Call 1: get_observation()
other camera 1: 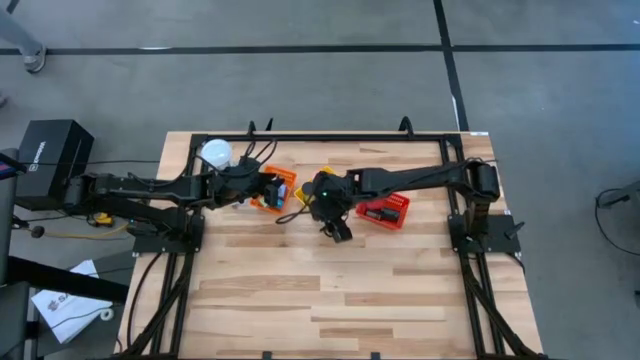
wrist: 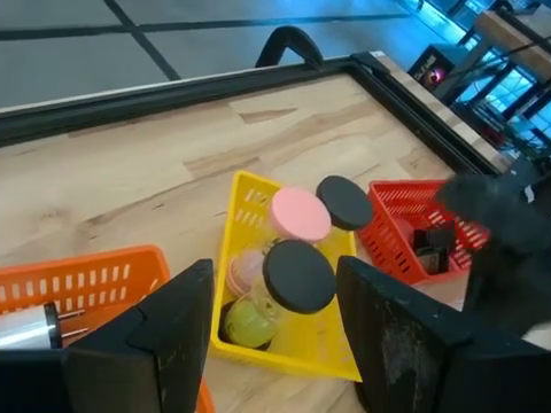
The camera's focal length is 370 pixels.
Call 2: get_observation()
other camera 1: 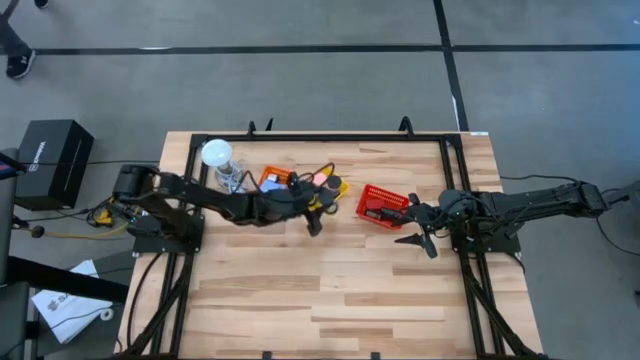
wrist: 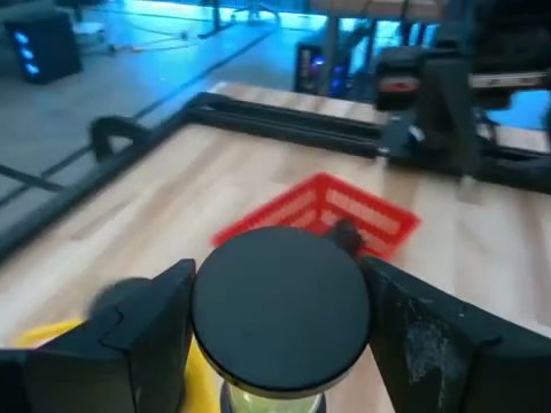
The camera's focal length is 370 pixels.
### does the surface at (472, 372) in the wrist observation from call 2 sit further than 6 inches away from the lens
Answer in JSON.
{"result": false}

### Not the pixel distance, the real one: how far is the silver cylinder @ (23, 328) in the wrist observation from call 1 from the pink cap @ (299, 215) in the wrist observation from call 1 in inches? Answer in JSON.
{"result_in": 7.0}

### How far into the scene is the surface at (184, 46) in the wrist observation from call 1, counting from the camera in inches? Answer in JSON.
{"result_in": 82.7}

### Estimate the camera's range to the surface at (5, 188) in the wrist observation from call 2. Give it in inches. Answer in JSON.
{"result_in": 74.1}

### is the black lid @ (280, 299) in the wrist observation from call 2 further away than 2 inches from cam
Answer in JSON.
{"result": true}

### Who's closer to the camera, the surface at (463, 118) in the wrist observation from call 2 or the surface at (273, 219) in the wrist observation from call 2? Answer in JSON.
{"result": "surface at (463, 118) in the wrist observation from call 2"}

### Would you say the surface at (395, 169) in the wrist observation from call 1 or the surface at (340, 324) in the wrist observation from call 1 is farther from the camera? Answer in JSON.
{"result": "surface at (395, 169) in the wrist observation from call 1"}

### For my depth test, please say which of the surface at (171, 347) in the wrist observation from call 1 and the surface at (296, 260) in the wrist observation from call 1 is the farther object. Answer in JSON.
{"result": "surface at (296, 260) in the wrist observation from call 1"}

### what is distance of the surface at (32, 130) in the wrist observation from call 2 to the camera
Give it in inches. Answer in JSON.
{"result_in": 95.3}

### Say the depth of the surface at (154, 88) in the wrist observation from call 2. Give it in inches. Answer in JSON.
{"result_in": 118.9}

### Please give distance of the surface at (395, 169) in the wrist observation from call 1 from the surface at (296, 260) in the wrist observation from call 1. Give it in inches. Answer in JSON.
{"result_in": 14.3}

